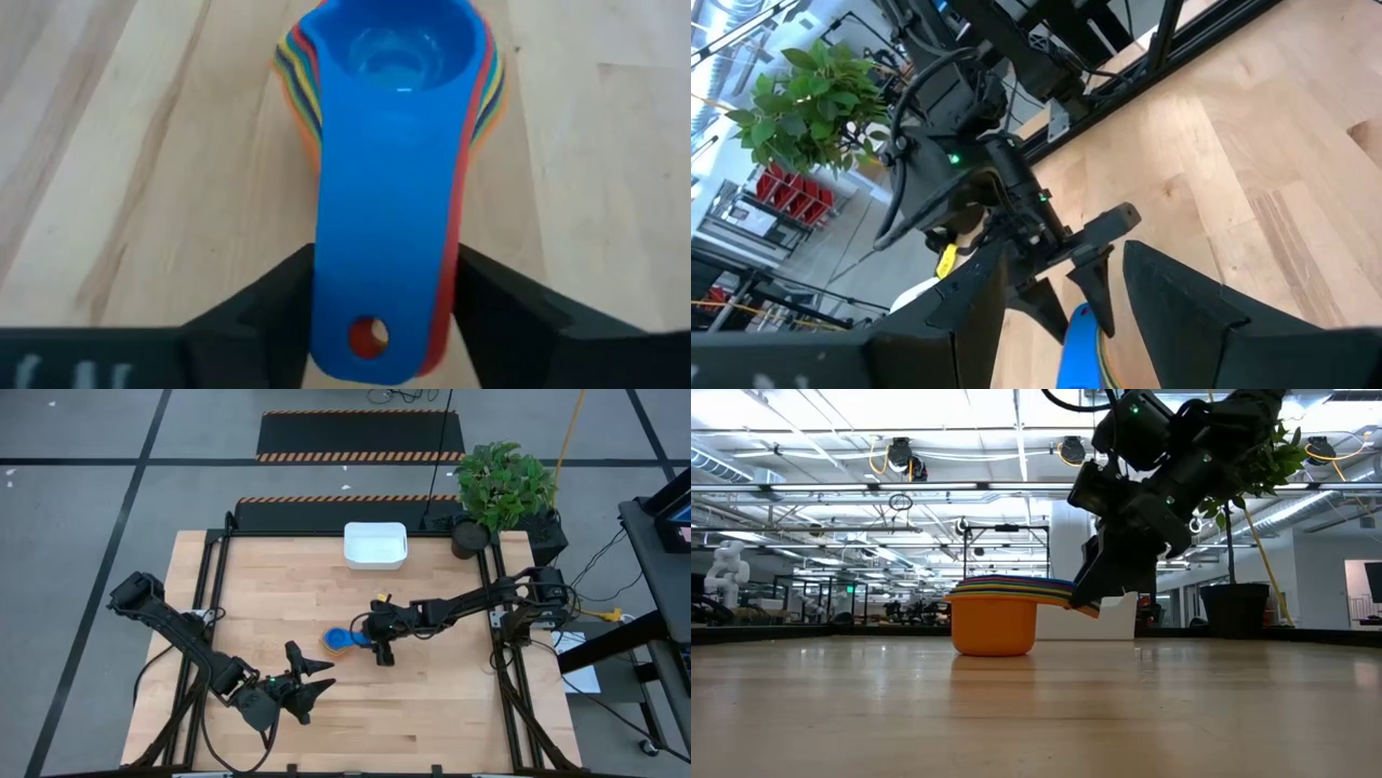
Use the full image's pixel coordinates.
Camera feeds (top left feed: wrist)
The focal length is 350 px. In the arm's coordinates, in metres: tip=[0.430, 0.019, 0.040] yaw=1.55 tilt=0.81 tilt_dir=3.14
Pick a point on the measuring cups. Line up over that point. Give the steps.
Measuring cups: at (391, 162)
Where the gripper would land: (380, 256)
Gap right in the picture ≈ 0.001 m
Gap up in the picture ≈ 0.014 m
Picture right, in the arm's axes = (cos(yaw), sin(yaw)) = (cos(1.55), sin(1.55)) = (0.021, 1.000)
Picture up, in the arm's axes = (-sin(yaw), cos(yaw)) = (-1.000, 0.021)
Move = gap right * picture right + gap up * picture up = 0.001 * (0.021, 1.000) + 0.014 * (-1.000, 0.021) = (-0.014, 0.001) m
Goal = tip + move = (0.430, 0.019) + (-0.014, 0.001) = (0.416, 0.020) m
Length of the move = sqrt((-0.014)^2 + 0.001^2) = 0.014 m
Already lined up (within 0.02 m)? 0.014 < 0.02, so yes
